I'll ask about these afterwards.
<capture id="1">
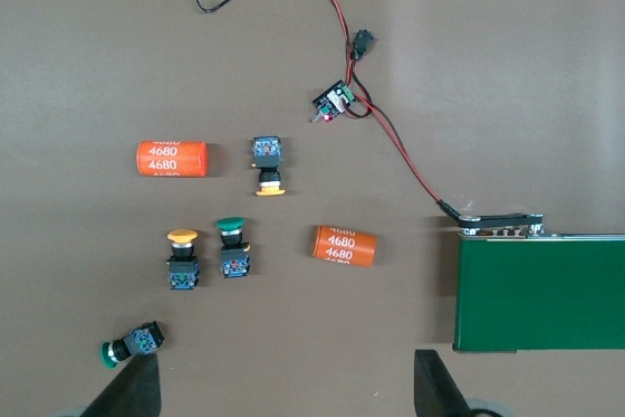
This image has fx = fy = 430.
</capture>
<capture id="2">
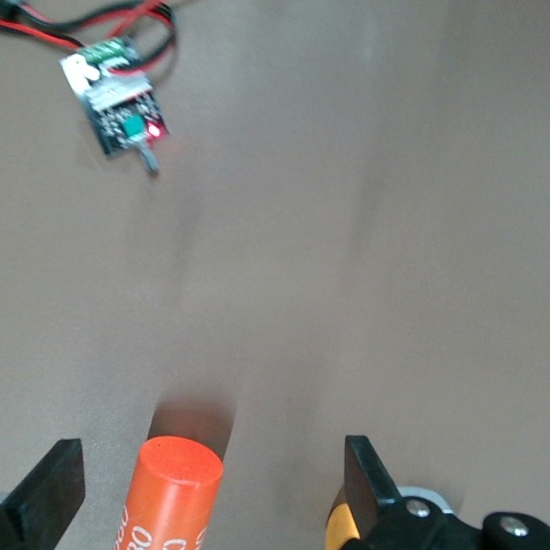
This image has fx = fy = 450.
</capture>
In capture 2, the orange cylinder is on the left.
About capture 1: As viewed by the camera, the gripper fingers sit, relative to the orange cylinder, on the right.
